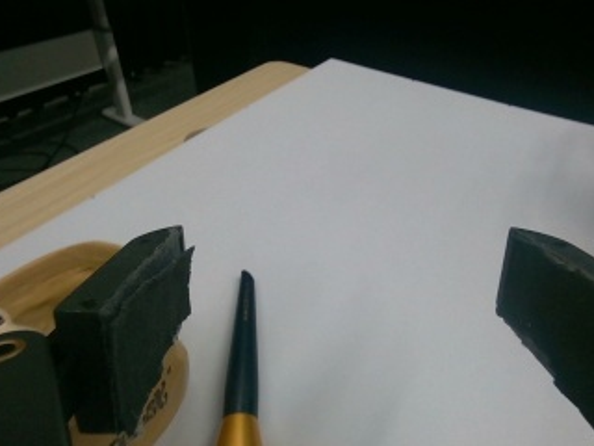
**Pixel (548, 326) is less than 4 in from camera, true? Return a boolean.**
True

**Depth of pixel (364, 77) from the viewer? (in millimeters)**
Around 532 mm

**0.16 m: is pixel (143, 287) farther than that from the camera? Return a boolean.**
False

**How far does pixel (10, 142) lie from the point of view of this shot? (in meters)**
Around 1.681 m

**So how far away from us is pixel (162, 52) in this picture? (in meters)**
Around 2.217 m

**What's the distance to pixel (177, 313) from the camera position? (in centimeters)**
Around 8.7 cm

